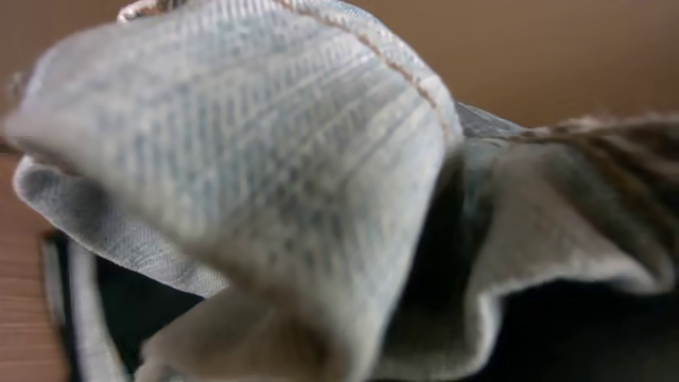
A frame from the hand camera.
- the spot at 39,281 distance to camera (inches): 11
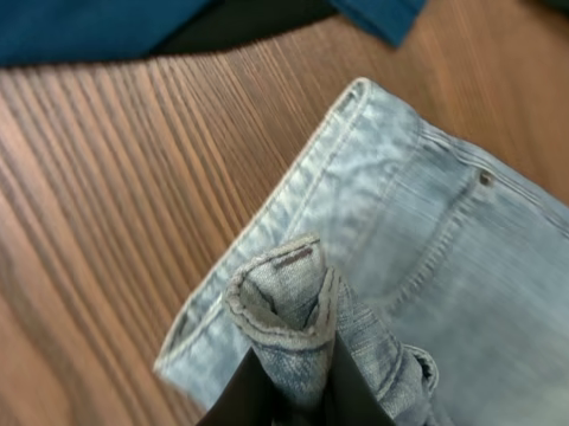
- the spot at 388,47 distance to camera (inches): 8
